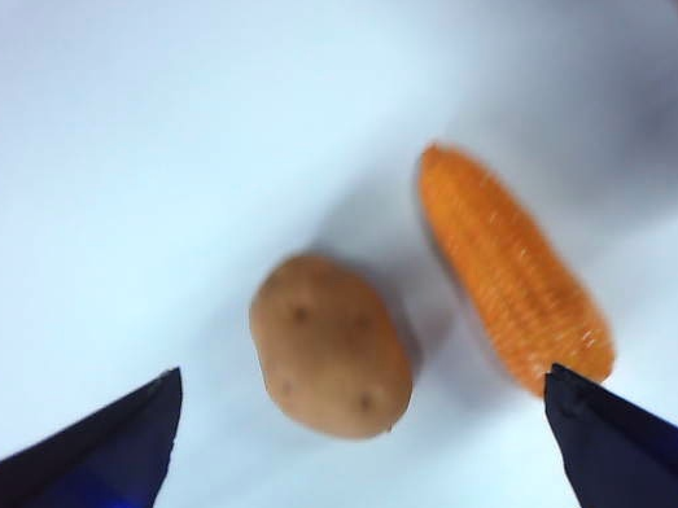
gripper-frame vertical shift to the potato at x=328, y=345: 0.045 m down
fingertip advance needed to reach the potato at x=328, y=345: 0.105 m
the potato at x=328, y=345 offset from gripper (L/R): 0.015 m to the left
